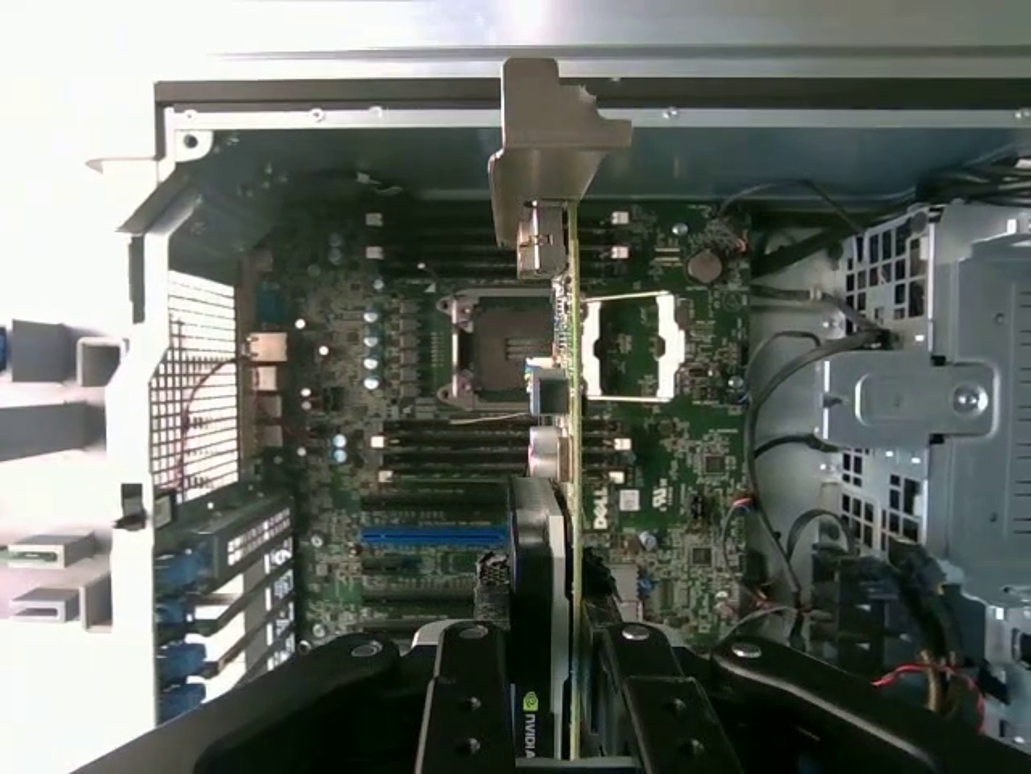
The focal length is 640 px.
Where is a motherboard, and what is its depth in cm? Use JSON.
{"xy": [406, 403], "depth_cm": 39.7}
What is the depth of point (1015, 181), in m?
0.294
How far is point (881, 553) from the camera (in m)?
0.358
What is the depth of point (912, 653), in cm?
31.6
